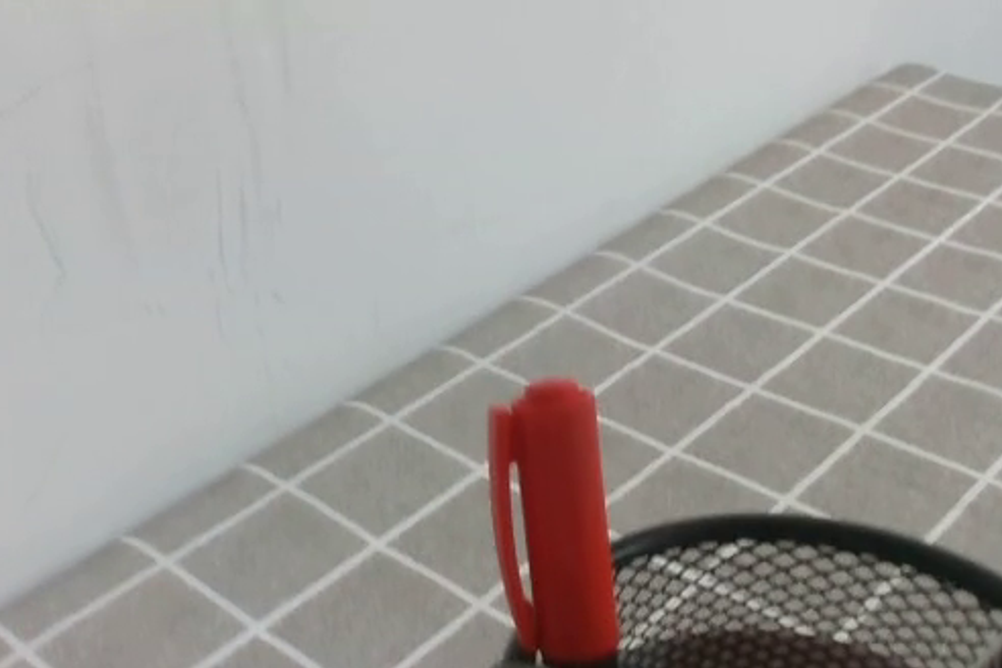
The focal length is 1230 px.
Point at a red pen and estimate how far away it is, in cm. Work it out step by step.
Pixel: (554, 520)
Endpoints: (509, 599), (612, 588)
Size in the image = sqrt((612 - 509)^2 + (599 - 588)^2) = 104 px
Physical size: about 1.5 cm
Distance from the camera = focal length * physical size / size in the image = 1230 * 1.5 / 104 = 17.7 cm
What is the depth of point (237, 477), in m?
0.397
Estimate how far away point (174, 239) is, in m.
0.350
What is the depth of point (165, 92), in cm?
32.8
